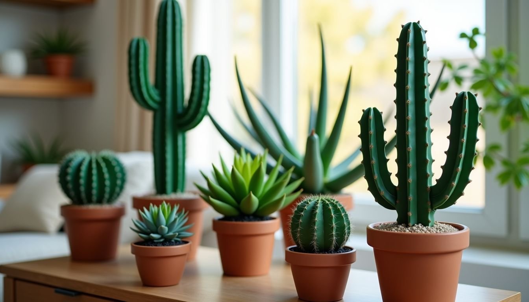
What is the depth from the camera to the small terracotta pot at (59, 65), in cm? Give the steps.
Edge pixels: (44, 62), (73, 62)
Physical size parallel to the image plane ≈ 15.1 cm
Apparent size = 73 − 44 = 29 px
Focal length ≈ 570 px
Depth = focal length × physical size / apparent size = 570 × 15.1 / 29 = 296.8 cm
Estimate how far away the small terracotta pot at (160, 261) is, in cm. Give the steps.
Edge pixels: (130, 251), (190, 251)
Physical size parallel to the image plane ≈ 11.2 cm
Apparent size = 190 − 130 = 60 px
Depth = focal length × physical size / apparent size = 570 × 11.2 / 60 = 106.4 cm
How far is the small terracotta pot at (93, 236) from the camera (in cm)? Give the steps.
Edge pixels: (60, 213), (124, 213)
Physical size parallel to the image plane ≈ 15.2 cm
Apparent size = 124 − 60 = 64 px
Depth = focal length × physical size / apparent size = 570 × 15.2 / 64 = 135.4 cm
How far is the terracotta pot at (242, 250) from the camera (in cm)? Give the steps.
Edge pixels: (212, 225), (280, 225)
Physical size parallel to the image plane ≈ 14.0 cm
Apparent size = 280 − 212 = 68 px
Depth = focal length × physical size / apparent size = 570 × 14.0 / 68 = 117.4 cm
